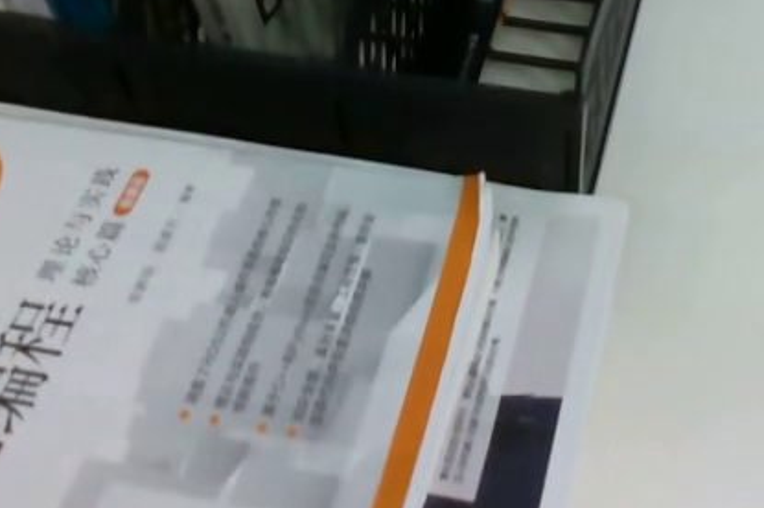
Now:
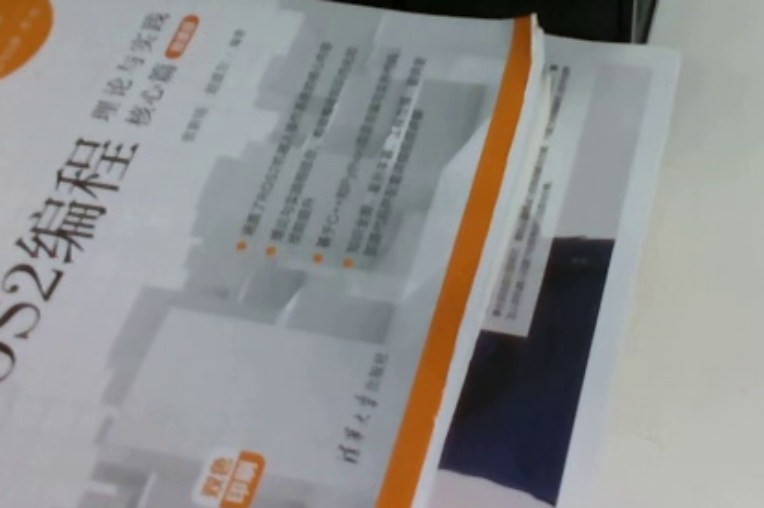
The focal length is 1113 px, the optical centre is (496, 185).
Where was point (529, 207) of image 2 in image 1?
[477, 363]
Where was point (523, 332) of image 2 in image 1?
[471, 496]
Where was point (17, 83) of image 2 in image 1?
out of view
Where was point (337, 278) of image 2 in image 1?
[282, 449]
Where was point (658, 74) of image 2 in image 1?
[605, 225]
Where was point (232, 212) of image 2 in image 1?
[176, 378]
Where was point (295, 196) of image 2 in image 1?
[241, 360]
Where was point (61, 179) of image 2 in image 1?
[4, 343]
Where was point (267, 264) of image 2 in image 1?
[211, 433]
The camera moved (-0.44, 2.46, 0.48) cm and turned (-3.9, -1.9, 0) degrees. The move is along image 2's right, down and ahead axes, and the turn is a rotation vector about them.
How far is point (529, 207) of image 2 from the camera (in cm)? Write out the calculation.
In image 1: (477, 363)
Lens distortion: small
With the camera's turn undone = (477, 363) rotated by (3.9, 1.9, 0) degrees = (514, 286)
Shift in y = 286 − 207 = 79 px
Pixels from centre = 286 − 185 = 101 px
Depth = (focal length × move down − pixels from centre × move ahead) ÷ shift = (1113 × 2.46 − 101 × 0.48) ÷ 79 = (2737.98 − 48.48) ÷ 79 = 2689.5 ÷ 79 = 34.0 cm
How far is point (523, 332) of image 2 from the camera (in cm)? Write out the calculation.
In image 1: (471, 496)
Lens distortion: small
With the camera's turn undone = (471, 496) rotated by (3.9, 1.9, 0) degrees = (508, 416)
Shift in y = 416 − 332 = 84 px
Pixels from centre = 416 − 185 = 231 px
Depth = (focal length × move down − pixels from centre × move ahead) ÷ shift = (1113 × 2.46 − 231 × 0.48) ÷ 84 = (2737.98 − 110.88) ÷ 84 = 2627.1 ÷ 84 = 31.3 cm
